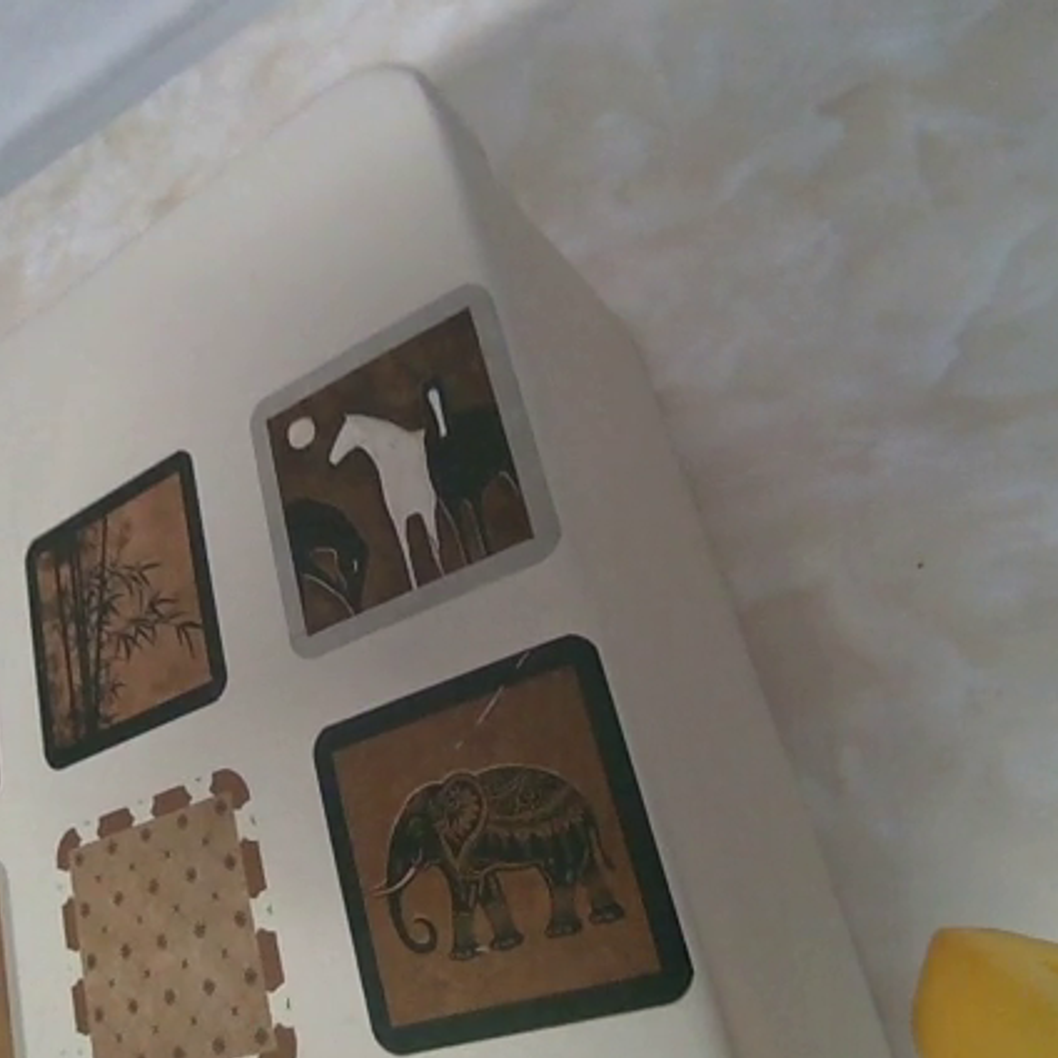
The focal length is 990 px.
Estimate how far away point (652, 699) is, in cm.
11.0
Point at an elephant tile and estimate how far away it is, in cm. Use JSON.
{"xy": [510, 909], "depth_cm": 10.8}
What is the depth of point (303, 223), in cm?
14.2
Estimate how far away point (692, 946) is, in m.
0.098
